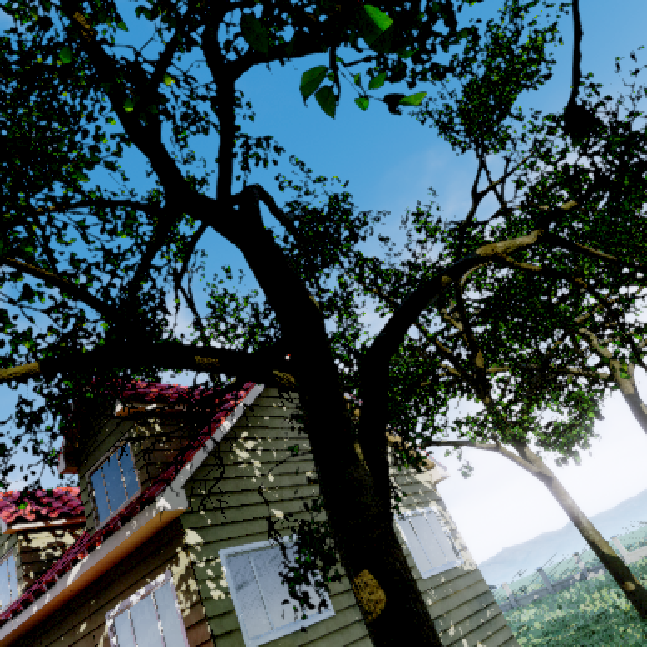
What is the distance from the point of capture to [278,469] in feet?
32.7

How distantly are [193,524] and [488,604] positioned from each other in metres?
7.91

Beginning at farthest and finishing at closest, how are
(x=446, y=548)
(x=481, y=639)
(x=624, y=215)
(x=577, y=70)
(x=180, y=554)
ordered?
(x=446, y=548)
(x=481, y=639)
(x=624, y=215)
(x=180, y=554)
(x=577, y=70)

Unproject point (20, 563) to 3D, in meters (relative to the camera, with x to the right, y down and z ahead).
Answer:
(-6.48, 5.10, 10.77)

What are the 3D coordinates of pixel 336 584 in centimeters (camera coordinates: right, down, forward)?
(18, 457, 920)

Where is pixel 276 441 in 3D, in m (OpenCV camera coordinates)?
(-0.98, 2.36, 10.45)

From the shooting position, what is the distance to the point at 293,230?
352 inches

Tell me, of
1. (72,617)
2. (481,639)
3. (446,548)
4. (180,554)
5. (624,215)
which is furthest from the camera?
(446,548)

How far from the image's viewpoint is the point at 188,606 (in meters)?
7.31

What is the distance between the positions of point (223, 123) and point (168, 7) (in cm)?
173

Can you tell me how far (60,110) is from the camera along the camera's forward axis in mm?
7493

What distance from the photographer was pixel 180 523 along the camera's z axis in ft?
25.4

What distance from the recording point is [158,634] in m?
7.71

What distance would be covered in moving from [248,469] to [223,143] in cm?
609

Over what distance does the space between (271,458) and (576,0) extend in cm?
922

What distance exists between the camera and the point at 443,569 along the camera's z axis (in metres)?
11.8

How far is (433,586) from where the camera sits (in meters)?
11.1

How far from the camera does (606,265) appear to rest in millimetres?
33052

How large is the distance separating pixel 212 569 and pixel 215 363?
4.49 m

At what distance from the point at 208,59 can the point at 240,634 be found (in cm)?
725

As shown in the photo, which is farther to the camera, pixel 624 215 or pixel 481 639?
pixel 481 639

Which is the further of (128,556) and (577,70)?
(128,556)

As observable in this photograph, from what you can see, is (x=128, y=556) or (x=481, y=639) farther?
(x=481, y=639)
